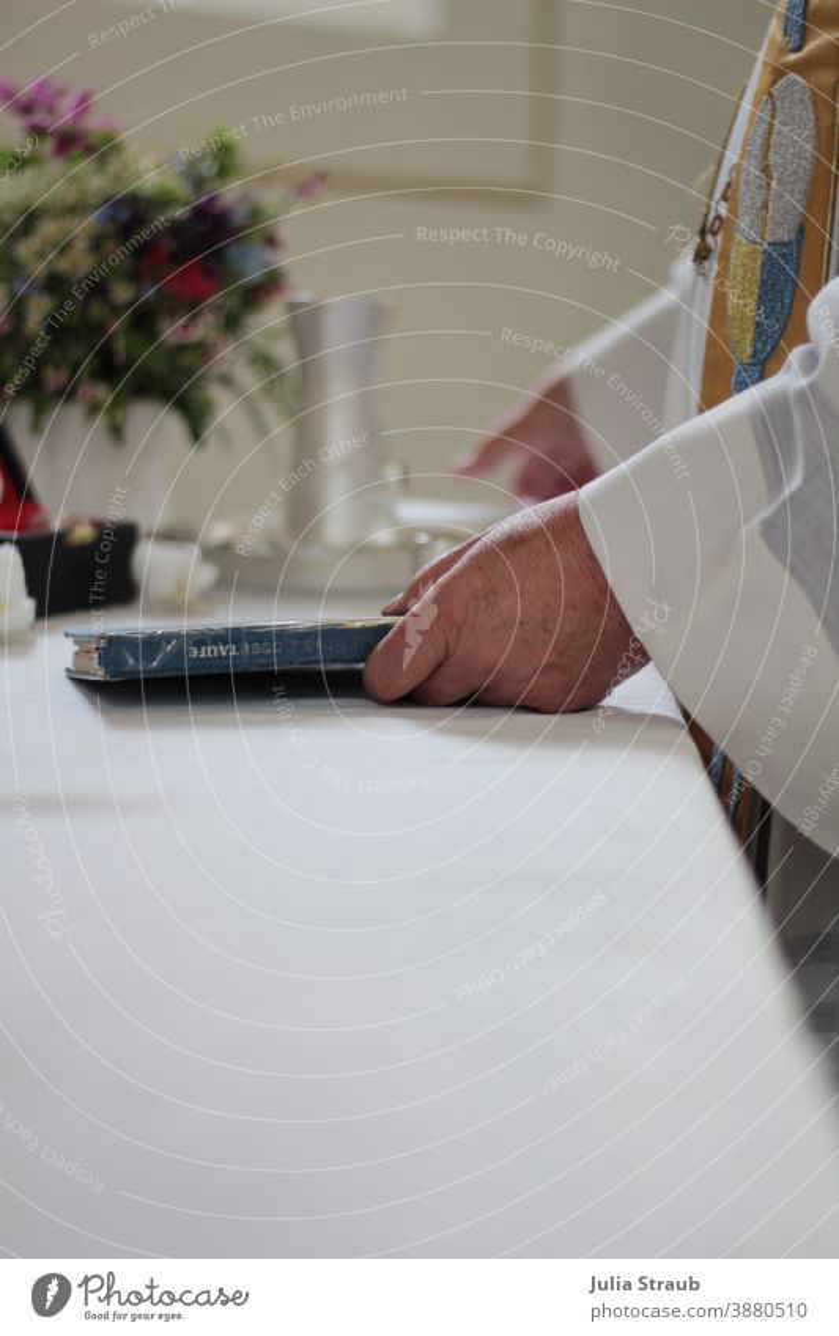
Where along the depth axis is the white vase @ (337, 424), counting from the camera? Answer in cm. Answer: 141.5 centimeters.
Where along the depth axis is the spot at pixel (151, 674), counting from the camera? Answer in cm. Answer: 87.2 centimeters.
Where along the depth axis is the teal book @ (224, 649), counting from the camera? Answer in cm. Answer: 86.8 centimeters.
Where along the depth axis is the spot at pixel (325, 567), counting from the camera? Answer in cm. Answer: 128.6 centimeters.
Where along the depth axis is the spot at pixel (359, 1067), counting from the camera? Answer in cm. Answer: 61.0 centimeters.
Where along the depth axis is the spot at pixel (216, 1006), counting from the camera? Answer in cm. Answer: 62.5 centimeters.
